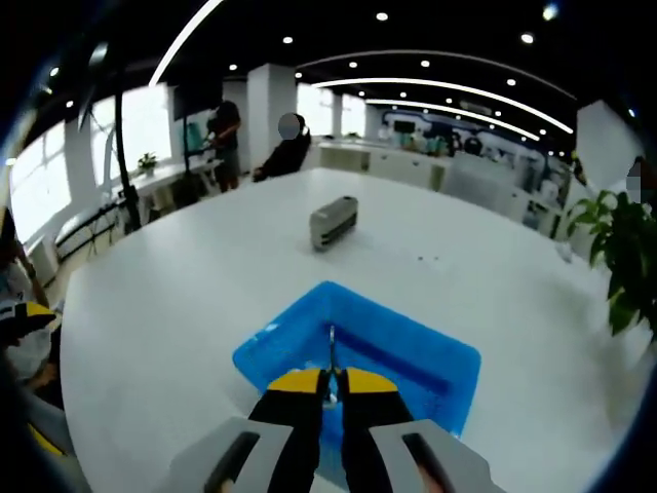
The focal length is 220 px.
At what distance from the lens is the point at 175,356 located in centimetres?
17.9

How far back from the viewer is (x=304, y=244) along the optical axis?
1.268 ft

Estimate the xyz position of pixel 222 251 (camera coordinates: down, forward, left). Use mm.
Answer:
(-18, 362, 200)

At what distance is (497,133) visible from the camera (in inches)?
124.44

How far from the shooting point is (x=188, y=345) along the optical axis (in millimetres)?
195

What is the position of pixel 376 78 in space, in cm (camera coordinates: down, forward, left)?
(-377.9, 326.1, -92.4)

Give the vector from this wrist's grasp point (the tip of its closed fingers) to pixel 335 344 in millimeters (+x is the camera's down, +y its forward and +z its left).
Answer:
(25, 88, 0)

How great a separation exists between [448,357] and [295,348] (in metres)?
0.147

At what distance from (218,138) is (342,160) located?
6.135 feet

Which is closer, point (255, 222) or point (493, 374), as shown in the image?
point (493, 374)

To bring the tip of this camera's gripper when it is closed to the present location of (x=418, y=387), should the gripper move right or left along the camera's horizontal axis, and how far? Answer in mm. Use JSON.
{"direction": "right", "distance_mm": 78}

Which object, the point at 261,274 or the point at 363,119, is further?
the point at 363,119

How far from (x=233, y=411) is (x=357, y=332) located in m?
0.146

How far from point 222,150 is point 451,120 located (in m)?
4.909

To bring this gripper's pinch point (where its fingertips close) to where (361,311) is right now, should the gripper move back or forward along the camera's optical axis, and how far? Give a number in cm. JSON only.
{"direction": "forward", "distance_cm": 7.7}

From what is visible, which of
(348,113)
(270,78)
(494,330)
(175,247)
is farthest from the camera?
(348,113)

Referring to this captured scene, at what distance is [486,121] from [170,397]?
6054 mm

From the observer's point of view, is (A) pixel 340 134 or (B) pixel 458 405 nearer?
(B) pixel 458 405

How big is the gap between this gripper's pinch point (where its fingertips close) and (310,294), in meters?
0.089

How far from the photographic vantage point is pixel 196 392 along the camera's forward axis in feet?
0.495

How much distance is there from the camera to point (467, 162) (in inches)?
41.73

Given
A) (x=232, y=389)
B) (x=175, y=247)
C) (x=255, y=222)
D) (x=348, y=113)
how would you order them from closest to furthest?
(x=232, y=389) → (x=175, y=247) → (x=255, y=222) → (x=348, y=113)

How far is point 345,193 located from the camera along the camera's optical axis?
658 millimetres

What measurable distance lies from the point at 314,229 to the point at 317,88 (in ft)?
18.041

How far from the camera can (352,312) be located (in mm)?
209

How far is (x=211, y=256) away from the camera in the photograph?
0.347 metres

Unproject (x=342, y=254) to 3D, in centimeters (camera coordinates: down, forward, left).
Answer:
(-1.1, 36.5, -1.8)
